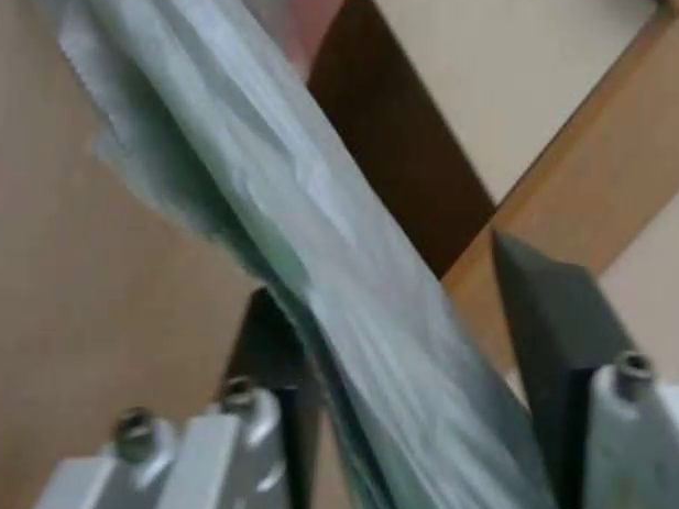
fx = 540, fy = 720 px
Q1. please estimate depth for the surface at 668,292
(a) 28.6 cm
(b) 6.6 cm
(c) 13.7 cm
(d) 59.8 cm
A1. (d)

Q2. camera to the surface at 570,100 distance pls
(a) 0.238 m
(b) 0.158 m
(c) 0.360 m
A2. (c)

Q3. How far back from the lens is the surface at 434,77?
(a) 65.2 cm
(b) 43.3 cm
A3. (b)

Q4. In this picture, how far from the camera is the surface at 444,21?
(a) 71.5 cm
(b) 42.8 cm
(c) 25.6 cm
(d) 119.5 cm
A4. (b)

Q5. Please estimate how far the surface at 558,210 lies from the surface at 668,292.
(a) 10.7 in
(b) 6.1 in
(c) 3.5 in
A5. (a)

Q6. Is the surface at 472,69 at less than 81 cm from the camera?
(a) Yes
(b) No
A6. (a)

